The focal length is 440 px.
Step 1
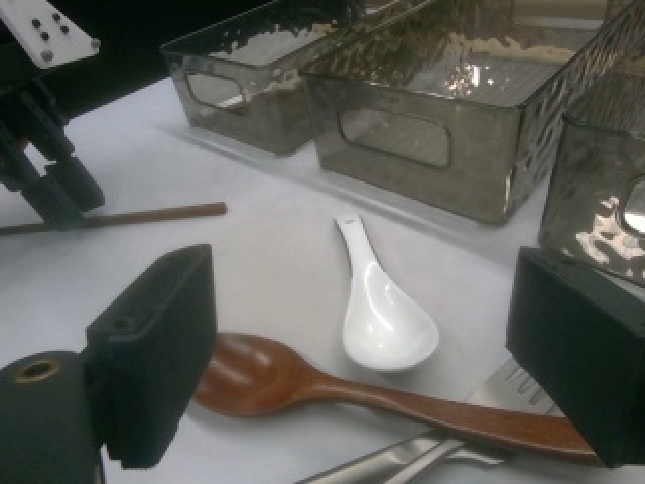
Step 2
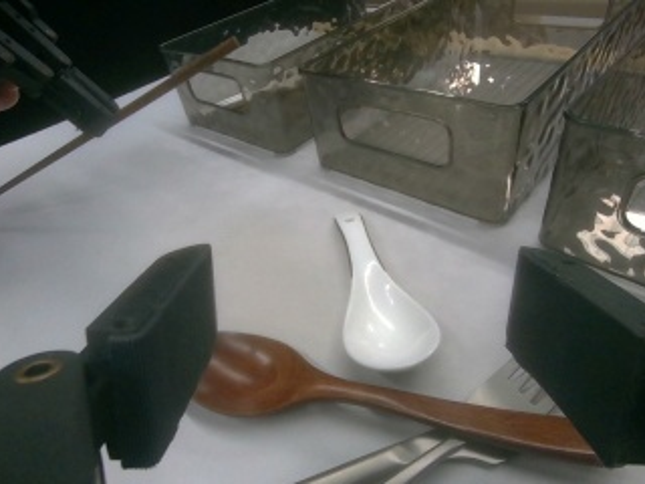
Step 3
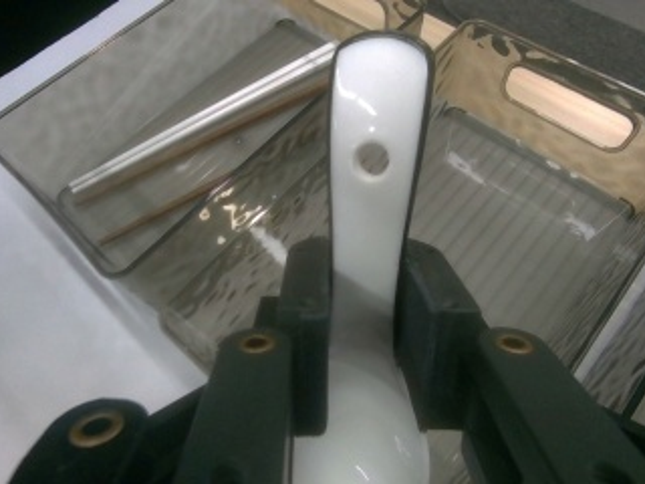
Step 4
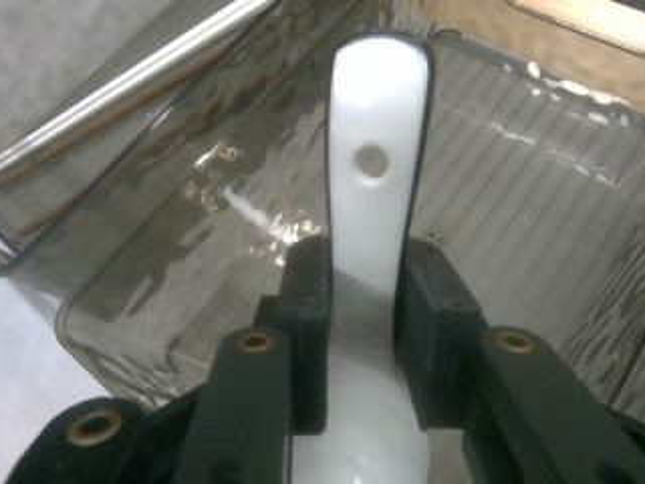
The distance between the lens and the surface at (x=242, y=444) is 0.05 m.
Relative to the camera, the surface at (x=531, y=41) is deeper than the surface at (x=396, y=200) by 0.16 m.
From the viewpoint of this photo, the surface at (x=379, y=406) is 0.08 m away.
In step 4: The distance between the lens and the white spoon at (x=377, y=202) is 0.08 m.
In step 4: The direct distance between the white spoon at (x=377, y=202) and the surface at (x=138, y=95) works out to 0.25 m.
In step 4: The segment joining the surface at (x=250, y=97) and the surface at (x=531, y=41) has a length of 0.16 m.
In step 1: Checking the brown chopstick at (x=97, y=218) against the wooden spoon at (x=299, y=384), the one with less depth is the wooden spoon.
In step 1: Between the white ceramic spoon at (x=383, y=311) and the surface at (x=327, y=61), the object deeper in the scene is the surface at (x=327, y=61).
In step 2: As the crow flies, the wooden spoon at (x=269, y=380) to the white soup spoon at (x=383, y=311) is 0.06 m.
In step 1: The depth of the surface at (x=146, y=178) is 0.38 m.
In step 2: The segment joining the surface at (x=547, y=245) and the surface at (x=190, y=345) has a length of 0.21 m.
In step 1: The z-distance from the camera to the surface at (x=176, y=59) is 0.39 m.
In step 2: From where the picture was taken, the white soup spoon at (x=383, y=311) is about 0.21 m away.
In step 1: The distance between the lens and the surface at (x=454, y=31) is 0.44 m.
